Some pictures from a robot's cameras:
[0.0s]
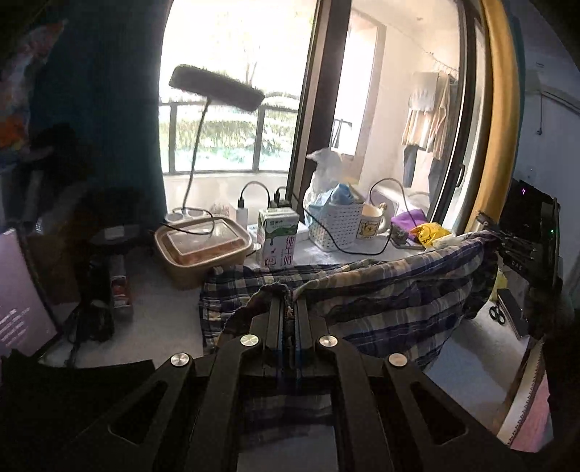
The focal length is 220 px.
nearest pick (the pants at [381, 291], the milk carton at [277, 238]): the pants
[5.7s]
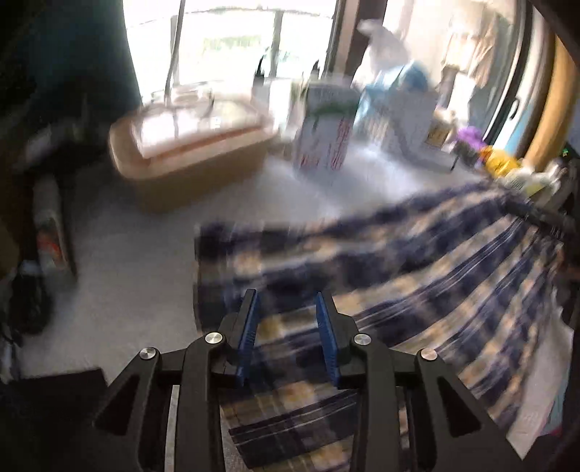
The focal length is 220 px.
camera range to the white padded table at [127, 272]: 14.0cm
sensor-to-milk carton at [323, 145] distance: 21.1cm
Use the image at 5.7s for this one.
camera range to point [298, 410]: 9.9cm
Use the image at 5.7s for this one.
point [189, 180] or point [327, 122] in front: point [189, 180]
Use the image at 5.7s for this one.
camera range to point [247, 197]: 20.4cm
